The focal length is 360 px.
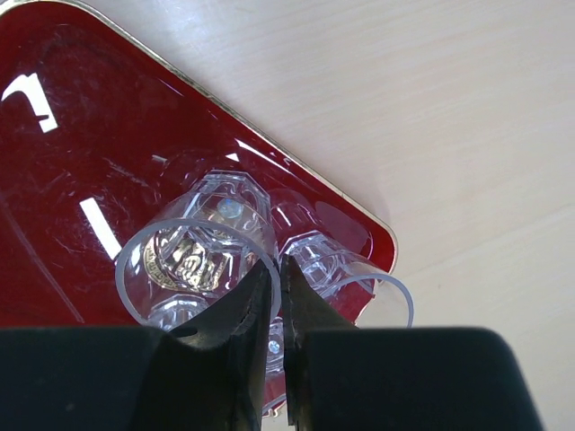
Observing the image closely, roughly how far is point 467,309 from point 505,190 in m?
0.11

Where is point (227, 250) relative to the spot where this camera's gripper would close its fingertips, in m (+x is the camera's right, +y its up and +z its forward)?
(-0.031, 0.000, 0.059)

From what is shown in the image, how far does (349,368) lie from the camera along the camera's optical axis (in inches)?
1.24

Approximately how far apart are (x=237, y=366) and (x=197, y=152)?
0.16 m

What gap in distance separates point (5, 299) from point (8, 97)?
4.08 inches

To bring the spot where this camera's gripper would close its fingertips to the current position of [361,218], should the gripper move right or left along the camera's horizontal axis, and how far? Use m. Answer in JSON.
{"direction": "right", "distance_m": 0.051}

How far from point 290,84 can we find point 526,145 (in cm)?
18.8

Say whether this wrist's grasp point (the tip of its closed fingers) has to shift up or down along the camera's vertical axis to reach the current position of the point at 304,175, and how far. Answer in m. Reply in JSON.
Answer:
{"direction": "up", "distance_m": 0.044}

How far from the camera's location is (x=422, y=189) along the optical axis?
244 mm

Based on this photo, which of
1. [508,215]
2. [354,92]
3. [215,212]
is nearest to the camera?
[215,212]

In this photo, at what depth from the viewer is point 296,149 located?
20.6 cm

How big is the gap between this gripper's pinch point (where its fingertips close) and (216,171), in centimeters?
7.2

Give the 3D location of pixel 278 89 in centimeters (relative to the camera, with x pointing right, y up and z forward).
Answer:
(-0.6, 6.9, 19.0)

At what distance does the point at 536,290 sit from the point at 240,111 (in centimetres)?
31.9

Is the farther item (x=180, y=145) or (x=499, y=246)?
(x=499, y=246)

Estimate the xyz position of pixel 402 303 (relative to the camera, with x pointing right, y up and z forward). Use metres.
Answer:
(0.090, -0.068, 0.279)

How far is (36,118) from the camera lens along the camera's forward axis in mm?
158

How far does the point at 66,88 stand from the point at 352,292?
19.8 cm

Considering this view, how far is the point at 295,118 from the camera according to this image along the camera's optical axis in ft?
0.65

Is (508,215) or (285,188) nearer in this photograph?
(285,188)

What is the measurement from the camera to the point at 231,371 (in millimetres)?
48

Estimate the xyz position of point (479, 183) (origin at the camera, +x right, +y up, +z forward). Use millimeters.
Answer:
(139, 25, 258)

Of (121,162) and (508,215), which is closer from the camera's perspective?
(121,162)

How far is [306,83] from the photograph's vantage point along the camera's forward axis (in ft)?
0.64

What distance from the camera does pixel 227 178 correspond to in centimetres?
19.6

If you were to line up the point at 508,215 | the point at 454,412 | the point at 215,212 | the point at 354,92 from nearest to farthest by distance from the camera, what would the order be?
1. the point at 454,412
2. the point at 215,212
3. the point at 354,92
4. the point at 508,215

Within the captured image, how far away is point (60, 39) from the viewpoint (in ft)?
0.49
